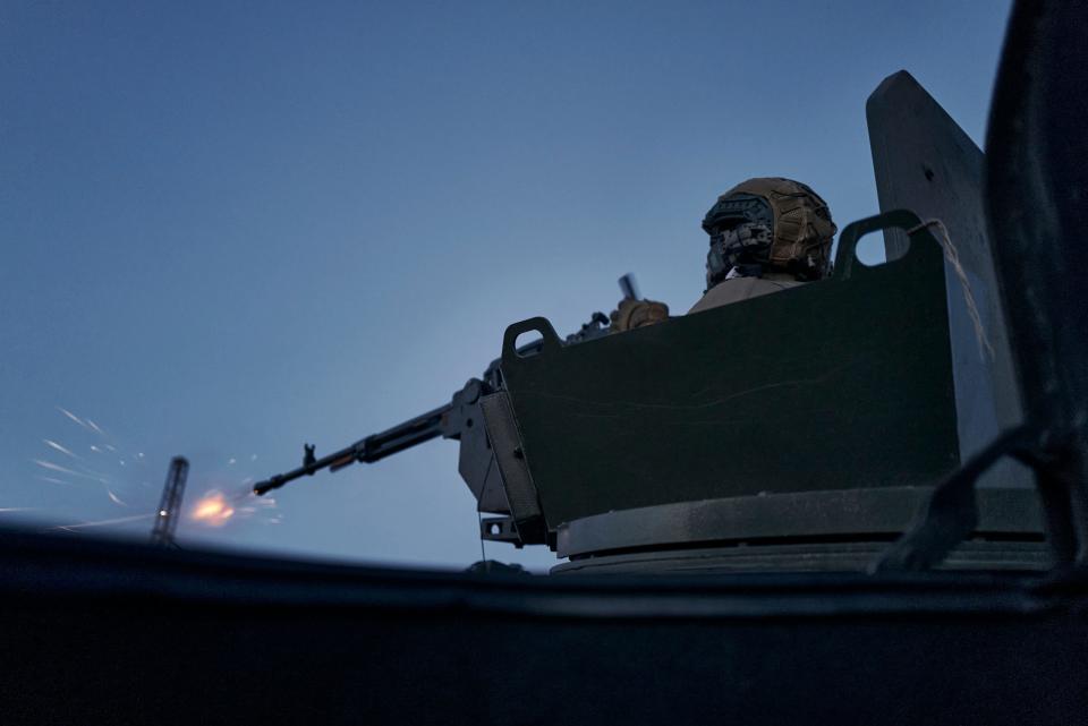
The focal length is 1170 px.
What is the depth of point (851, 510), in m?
1.804
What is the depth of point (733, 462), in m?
1.895
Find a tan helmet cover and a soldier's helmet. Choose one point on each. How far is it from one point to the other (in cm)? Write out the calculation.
Tan helmet cover: pixel (795, 224), depth ≈ 242.2 cm
Soldier's helmet: pixel (768, 231), depth ≈ 241.8 cm
Gap across the image ≈ 5.7 cm
Depth gap = 242.2 − 241.8 = 0.4 cm
Total distance = √(gap across the image² + depth gap²) = √(5.7² + 0.4²) = 5.7 cm
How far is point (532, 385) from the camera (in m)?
2.116
